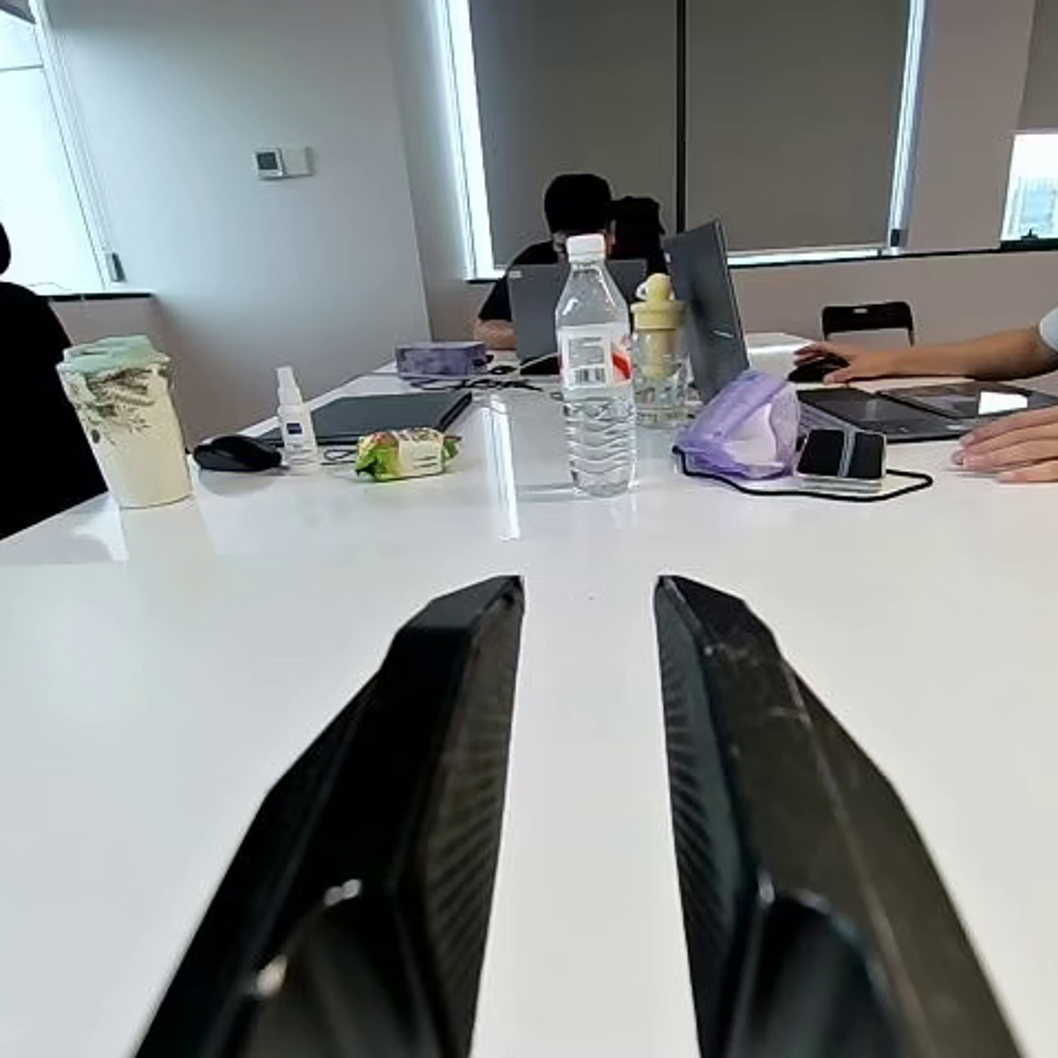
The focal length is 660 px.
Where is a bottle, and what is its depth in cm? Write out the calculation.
Pixel: (591, 314)
Opposite edges: (586, 236), (603, 495)
Size in pixels = √((603 − 586)² + (495 − 236)²) = 260 px
Real size ≈ 21.5 cm
Depth = focal length × real size / size in pixels = 660 × 21.5 / 260 = 54.6 cm
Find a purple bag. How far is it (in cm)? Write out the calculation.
Pixel: (743, 435)
Opposite edges: (699, 416), (797, 431)
Size in pixels = √((797 − 699)² + (431 − 416)²) = 99 px
Real size ≈ 10.0 cm
Depth = focal length × real size / size in pixels = 660 × 10.0 / 99 = 66.7 cm
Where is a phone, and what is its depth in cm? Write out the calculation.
Pixel: (847, 461)
Opposite edges: (799, 461), (884, 461)
Size in pixels = 884 − 799 = 85 px
Real size ≈ 7.5 cm
Depth = focal length × real size / size in pixels = 660 × 7.5 / 85 = 58.2 cm
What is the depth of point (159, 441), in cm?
63.2
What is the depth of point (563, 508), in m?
0.608
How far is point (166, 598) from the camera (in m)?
0.468
